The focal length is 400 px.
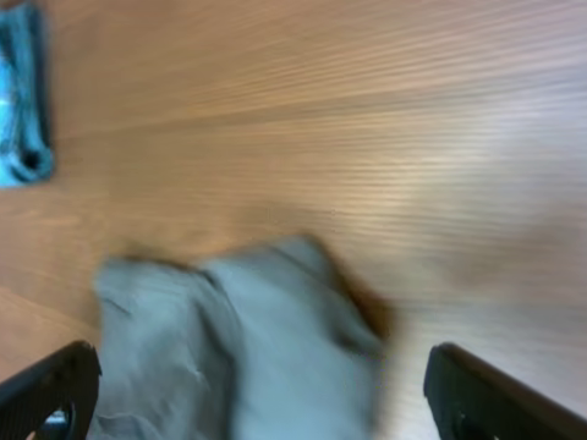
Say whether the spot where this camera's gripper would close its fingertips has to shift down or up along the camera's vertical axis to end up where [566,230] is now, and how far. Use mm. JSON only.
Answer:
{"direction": "up", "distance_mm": 30}

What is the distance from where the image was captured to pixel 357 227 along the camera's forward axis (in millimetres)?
251

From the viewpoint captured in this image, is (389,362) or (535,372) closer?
(535,372)

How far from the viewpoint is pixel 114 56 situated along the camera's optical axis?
36.5cm

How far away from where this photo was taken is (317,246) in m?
0.263

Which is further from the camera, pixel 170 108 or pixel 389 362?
pixel 170 108

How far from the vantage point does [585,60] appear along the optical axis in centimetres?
18.8

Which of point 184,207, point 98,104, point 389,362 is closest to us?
point 389,362

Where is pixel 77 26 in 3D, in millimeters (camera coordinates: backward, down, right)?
(-394, -203, -225)

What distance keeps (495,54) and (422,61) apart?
0.036 metres

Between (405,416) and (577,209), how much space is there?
14.8 centimetres

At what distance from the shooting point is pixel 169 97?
330 mm

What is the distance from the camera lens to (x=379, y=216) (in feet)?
0.798

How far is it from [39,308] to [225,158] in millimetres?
365

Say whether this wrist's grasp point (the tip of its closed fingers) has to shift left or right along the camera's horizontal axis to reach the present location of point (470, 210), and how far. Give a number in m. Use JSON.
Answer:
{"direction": "right", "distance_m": 0.101}

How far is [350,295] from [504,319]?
0.279ft

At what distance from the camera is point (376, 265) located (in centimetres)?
24.7

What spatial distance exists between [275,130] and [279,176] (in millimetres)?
33

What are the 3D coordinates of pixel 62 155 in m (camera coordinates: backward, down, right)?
(-0.426, -0.072, -0.260)

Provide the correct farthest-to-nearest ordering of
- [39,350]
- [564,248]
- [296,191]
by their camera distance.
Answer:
1. [39,350]
2. [296,191]
3. [564,248]

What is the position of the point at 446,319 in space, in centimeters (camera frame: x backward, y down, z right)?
(-22.8, 5.5, 8.5)

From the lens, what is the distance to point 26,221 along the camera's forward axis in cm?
48.4

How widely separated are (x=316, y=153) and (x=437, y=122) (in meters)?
0.076

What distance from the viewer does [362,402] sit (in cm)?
21.7

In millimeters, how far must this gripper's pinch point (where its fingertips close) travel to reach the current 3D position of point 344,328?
140

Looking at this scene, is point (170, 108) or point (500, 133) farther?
point (170, 108)

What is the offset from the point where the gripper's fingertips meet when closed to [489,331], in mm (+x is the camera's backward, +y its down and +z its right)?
(-123, 25, 111)
